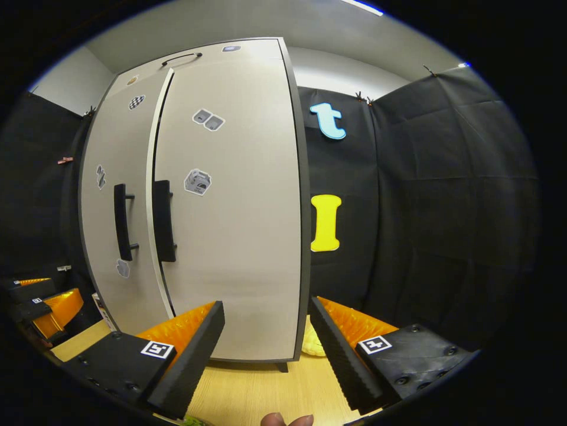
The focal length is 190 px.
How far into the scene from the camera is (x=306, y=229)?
0.320 m

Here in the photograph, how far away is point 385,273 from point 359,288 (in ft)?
0.661

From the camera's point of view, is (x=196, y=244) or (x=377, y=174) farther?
(x=377, y=174)

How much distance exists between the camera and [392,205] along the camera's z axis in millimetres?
914

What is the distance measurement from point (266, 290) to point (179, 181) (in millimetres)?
267

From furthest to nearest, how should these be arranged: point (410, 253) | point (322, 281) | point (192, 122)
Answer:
point (322, 281), point (410, 253), point (192, 122)

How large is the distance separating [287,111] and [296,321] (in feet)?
1.527

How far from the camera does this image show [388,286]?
86.3cm

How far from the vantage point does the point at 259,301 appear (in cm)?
31.6

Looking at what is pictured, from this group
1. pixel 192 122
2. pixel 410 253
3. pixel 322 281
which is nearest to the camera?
pixel 192 122

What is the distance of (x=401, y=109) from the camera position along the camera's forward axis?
0.786 m

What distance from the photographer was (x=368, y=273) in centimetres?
100.5

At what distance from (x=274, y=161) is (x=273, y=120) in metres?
0.090

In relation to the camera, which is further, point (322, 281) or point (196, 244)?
point (322, 281)

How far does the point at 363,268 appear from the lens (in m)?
0.999

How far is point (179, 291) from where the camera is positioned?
0.962 feet

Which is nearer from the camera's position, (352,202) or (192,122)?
(192,122)

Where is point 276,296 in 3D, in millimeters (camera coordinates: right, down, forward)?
(-9, 175, 319)

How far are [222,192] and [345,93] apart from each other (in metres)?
1.332

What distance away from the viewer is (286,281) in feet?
1.048

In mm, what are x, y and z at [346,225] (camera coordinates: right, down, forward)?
(339, 75, 976)

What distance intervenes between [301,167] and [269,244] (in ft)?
0.515

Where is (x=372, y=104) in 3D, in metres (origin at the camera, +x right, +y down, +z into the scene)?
(0.658, -0.859, 1.028)
